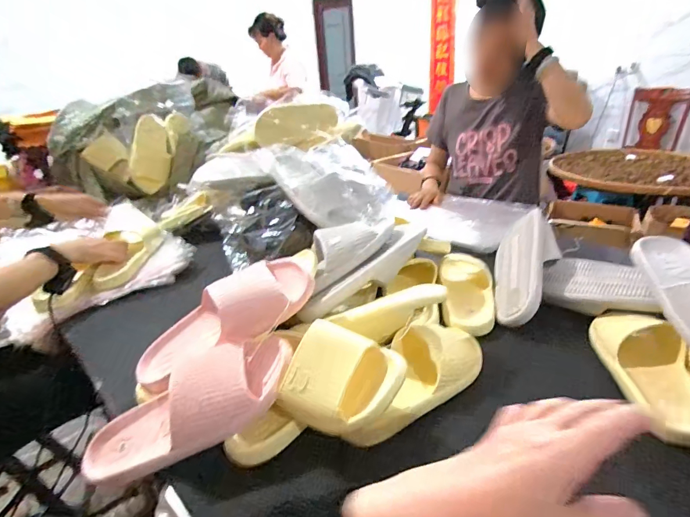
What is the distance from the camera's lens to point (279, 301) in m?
0.529

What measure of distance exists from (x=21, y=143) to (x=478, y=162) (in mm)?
2358

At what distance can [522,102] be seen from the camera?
111.9 cm

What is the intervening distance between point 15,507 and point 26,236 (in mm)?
577

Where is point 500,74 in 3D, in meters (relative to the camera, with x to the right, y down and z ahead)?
(0.467, -0.548, 1.115)

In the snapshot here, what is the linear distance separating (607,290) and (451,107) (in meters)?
0.944

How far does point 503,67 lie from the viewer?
1090mm

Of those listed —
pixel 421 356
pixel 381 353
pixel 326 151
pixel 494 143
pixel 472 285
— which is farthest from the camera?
pixel 494 143

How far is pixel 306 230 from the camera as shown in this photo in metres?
0.897

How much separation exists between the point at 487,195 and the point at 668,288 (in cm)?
81.8

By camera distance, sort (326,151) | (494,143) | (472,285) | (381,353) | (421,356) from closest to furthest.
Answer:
(381,353) → (421,356) → (472,285) → (326,151) → (494,143)

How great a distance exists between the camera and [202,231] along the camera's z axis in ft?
3.594

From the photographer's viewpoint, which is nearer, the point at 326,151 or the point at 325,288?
the point at 325,288

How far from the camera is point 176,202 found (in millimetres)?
1258

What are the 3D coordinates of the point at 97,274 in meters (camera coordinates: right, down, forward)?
(-0.513, 0.034, 0.885)

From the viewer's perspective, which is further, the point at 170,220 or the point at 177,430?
the point at 170,220

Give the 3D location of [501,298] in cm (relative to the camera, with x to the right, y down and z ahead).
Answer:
(28.2, 7.1, 66.7)

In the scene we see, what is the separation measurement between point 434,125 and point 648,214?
1.766 m

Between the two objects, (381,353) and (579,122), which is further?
(579,122)

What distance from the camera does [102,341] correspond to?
0.840 meters

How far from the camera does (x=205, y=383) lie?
0.455 meters

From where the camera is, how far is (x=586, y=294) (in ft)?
2.063

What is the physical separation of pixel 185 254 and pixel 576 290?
31.68 inches
